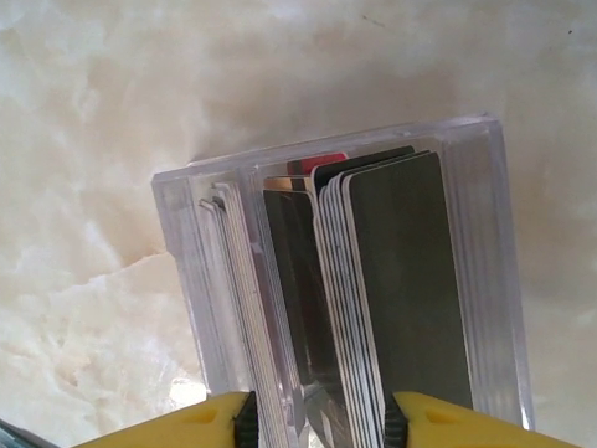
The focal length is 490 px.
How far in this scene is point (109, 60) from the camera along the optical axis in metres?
0.202

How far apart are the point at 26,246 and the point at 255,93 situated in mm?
140

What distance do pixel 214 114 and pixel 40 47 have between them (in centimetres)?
8.7

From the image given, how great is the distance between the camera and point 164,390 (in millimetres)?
226

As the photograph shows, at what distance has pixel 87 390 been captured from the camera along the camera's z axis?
243mm

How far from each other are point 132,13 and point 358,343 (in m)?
0.159

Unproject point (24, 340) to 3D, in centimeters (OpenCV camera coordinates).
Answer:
(-13.9, 5.9, 25.1)

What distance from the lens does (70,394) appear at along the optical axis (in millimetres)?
248

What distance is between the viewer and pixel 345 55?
0.552 ft

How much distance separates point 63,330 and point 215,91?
142 mm

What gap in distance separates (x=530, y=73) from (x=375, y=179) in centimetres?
7.5

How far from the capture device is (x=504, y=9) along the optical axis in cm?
14.8

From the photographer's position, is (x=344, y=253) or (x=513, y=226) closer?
(x=344, y=253)

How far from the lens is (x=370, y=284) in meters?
0.109

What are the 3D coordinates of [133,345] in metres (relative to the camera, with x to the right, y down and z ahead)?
(-0.076, 0.056, 0.227)

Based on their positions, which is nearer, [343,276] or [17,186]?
[343,276]

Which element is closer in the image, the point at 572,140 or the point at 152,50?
the point at 572,140

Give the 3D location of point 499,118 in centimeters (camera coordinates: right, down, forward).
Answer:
(6.5, -3.4, 15.5)

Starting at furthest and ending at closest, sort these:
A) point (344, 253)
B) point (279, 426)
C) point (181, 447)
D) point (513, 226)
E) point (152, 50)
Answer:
1. point (152, 50)
2. point (513, 226)
3. point (279, 426)
4. point (344, 253)
5. point (181, 447)

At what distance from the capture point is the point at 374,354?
0.109 metres

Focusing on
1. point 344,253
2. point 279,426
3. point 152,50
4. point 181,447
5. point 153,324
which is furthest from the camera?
point 153,324

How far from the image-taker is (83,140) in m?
0.214

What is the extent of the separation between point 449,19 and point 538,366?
0.121 m
